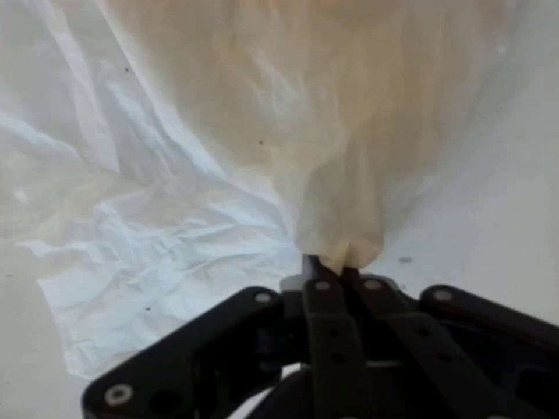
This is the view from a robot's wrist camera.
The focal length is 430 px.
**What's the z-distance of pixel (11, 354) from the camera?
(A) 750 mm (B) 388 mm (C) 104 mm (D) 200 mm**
D

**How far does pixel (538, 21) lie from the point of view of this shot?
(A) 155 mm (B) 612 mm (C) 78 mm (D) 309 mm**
A

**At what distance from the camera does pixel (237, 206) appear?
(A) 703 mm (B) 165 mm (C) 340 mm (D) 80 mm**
B

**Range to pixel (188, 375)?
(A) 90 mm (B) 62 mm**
A

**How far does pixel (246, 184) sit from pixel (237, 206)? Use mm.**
11 mm

